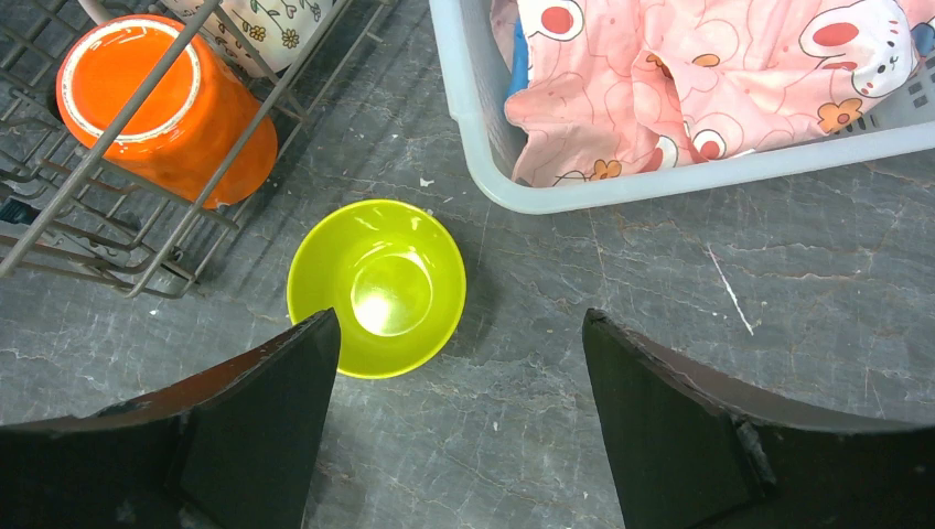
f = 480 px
Before grasping the thin white scratch at (x=731, y=294), should you move the gripper right? Write 1 for yes and 0 for no.
1
How far do the fingertips need to slide left or right to match up with the lime-green bowl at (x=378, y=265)? In cm, please. Reply in plain English.
The lateral offset of the lime-green bowl from the gripper fingertips is 6.0 centimeters left.
Still short of the lime-green bowl after the jaws advance 8 centimeters straight ahead? Write 1 for yes and 0 for no.
1
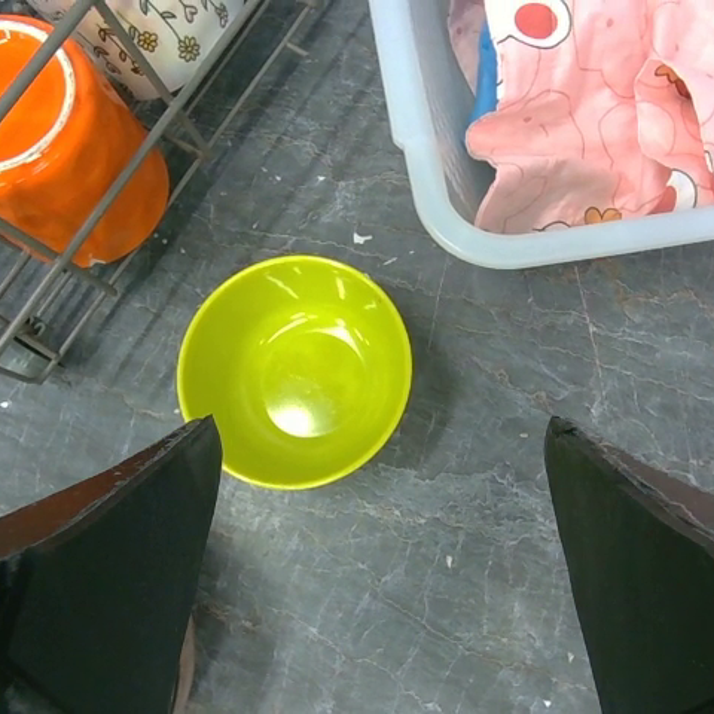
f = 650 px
Before grasping the patterned mug at (x=165, y=37), should you move the gripper right? Write 1 for yes and 0 for no.
0
How far do the fingertips need to slide left or right to match up with the lime-green bowl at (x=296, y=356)? In cm, please. Reply in plain English.
The lateral offset of the lime-green bowl from the gripper fingertips is 4.8 centimeters left.
Still short of the patterned mug at (x=165, y=37) after the jaws advance 50 centimeters straight ahead? Write 1 for yes and 0 for no.
0
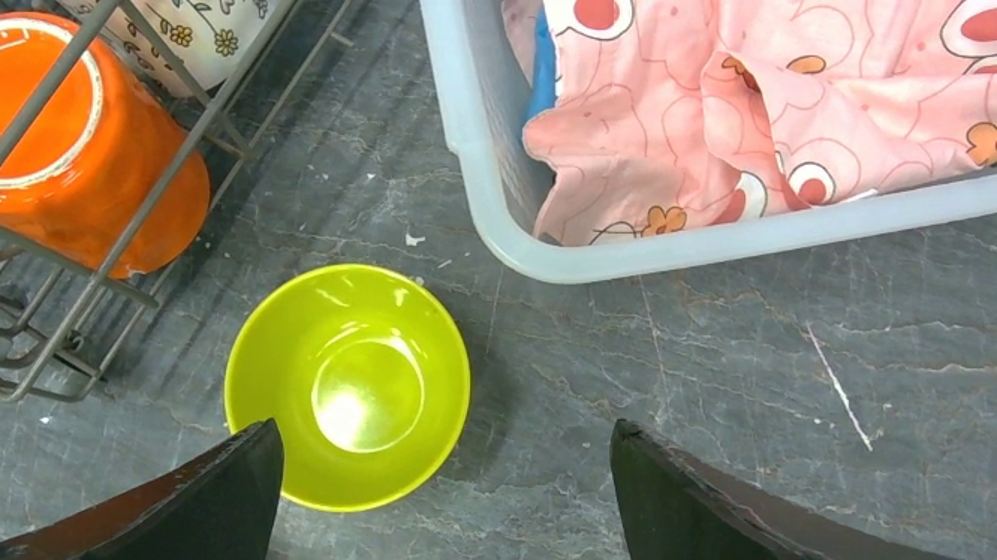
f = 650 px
Before grasping the thin white scratch at (x=840, y=393), should you move the gripper right? Write 1 for yes and 0 for no.
1
How far do the fingertips need to slide left or right to match up with the patterned mug at (x=214, y=33)? In cm, please. Reply in plain English.
The lateral offset of the patterned mug at (x=214, y=33) from the gripper fingertips is 10.9 centimeters left.
Still short of the patterned mug at (x=214, y=33) after the jaws advance 10 centimeters straight ahead? Write 1 for yes and 0 for no.
1
